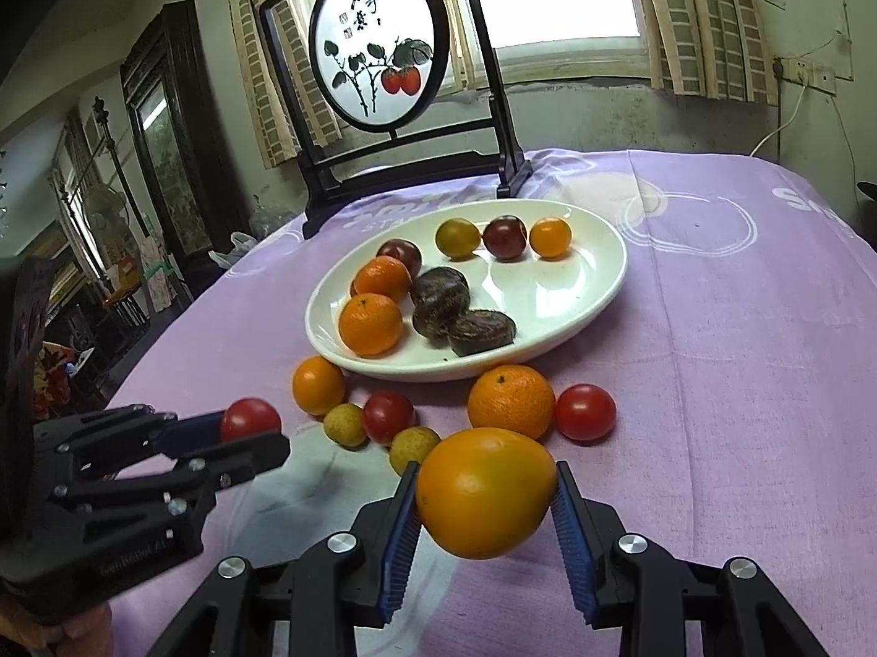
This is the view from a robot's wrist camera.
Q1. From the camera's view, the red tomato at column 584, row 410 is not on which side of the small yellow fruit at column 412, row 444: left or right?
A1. Left

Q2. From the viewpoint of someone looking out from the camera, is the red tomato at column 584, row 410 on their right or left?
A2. Right

